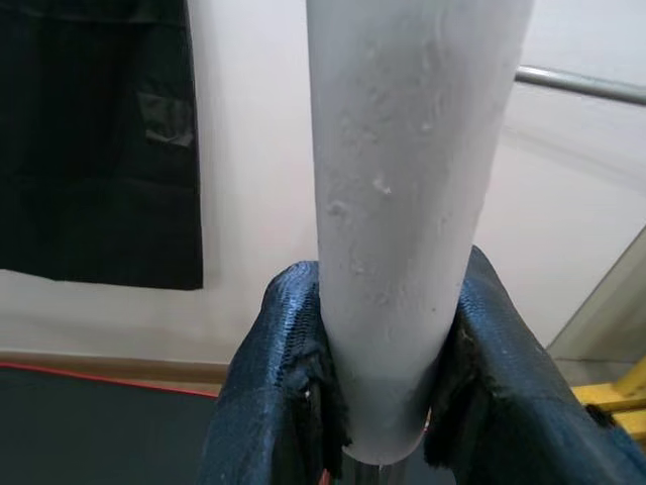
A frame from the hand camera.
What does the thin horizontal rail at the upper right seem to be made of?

The rail seems to be made of shiny metal.

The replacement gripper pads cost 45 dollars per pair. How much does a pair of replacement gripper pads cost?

45 dollars

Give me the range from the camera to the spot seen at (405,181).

59 millimetres

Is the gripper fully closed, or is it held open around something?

Held partly open around an object

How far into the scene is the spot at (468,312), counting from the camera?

63 millimetres

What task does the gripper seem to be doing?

Holding a white cylindrical object

